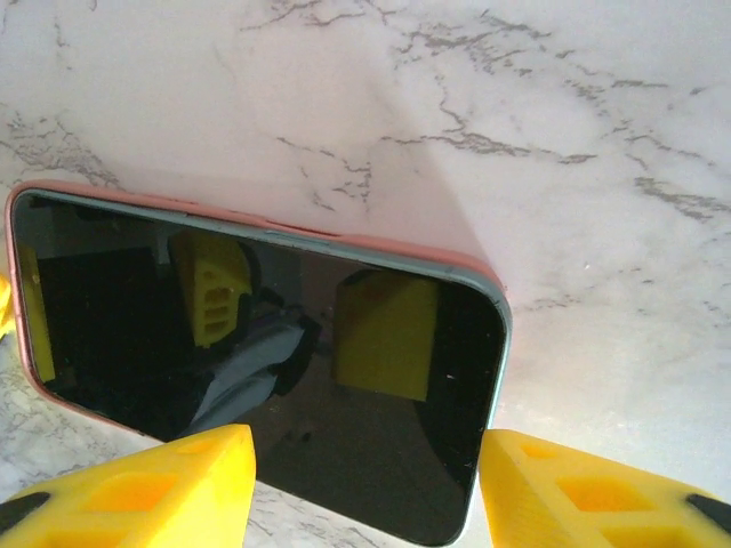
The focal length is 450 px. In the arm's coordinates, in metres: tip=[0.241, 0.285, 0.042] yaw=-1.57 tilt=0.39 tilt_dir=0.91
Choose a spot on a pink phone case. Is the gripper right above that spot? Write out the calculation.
Pink phone case: pixel (342, 242)
Where the gripper would land: (396, 403)
Gap right in the picture ≈ -0.013 m
Gap up in the picture ≈ 0.041 m
Picture right, in the arm's axes = (cos(yaw), sin(yaw)) = (cos(-1.57), sin(-1.57)) = (0.001, -1.000)
Picture up, in the arm's axes = (-sin(yaw), cos(yaw)) = (1.000, 0.001)
Move = gap right × picture right + gap up × picture up = -0.013 × (0.001, -1.000) + 0.041 × (1.000, 0.001) = (0.041, 0.013) m
Target = tip + move = (0.241, 0.285) + (0.041, 0.013) = (0.282, 0.298) m
Distance to move = √(0.041² + 0.013²) = 0.043 m
Lined up (within 0.02 m)? 0.043 ≥ 0.02, so no
